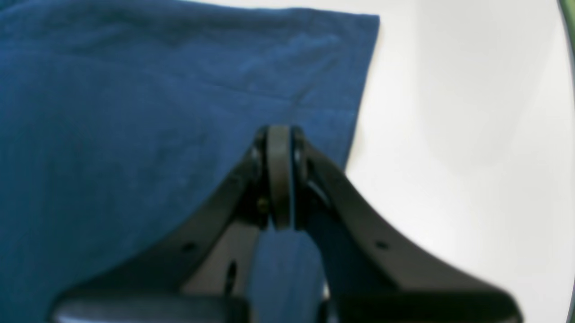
<question>Is the separation between the t-shirt seen at <134, 112> and the camera under 14 cm? (yes/no)</question>
<answer>no</answer>
<question>Estimate the distance from the camera to the point at <157, 16>. I need it in centimetres.</question>
<answer>19.7</answer>
<question>Okay, the point at <175, 215> versus the point at <551, 141>: which one's closer to the camera?</question>
<answer>point at <175, 215></answer>
<question>Estimate depth: the point at <326, 112>. I need it in centimetres.</question>
<answer>19.4</answer>
<question>Find which of the point at <132, 64> and the point at <147, 204> lies farther from the camera.</question>
<answer>point at <132, 64></answer>
<question>how far is the point at <326, 112> from the t-shirt seen at <134, 112> in real life
I need it in centimetres.</question>
<answer>14.5</answer>
<question>How far is it from the point at <551, 141> over to the point at <175, 215>? I need it in centimetres.</question>
<answer>29.8</answer>
